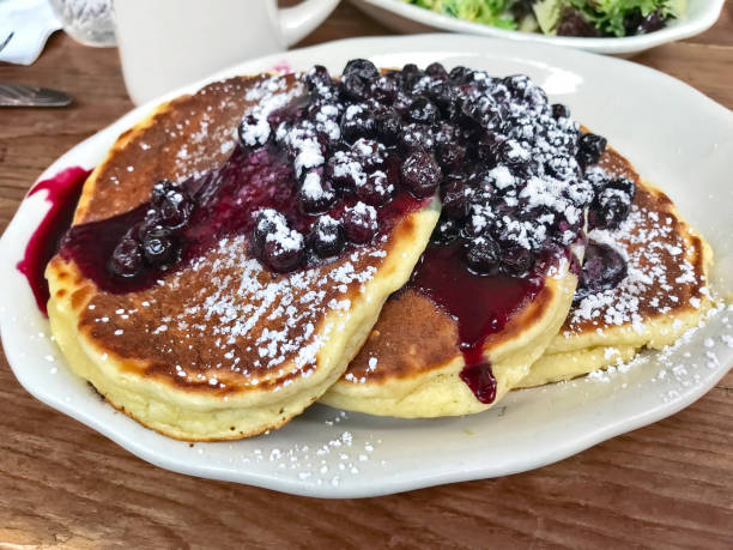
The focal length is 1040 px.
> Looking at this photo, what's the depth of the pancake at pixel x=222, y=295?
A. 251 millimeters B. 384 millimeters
B.
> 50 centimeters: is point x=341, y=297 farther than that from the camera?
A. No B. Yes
A.
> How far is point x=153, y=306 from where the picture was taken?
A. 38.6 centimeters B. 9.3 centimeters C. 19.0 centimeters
A.
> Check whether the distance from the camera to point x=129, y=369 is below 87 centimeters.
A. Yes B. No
A.
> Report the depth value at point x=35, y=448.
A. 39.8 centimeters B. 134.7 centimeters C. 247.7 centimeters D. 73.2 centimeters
A.
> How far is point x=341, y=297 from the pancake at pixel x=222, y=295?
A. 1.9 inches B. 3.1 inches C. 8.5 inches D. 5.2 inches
A.
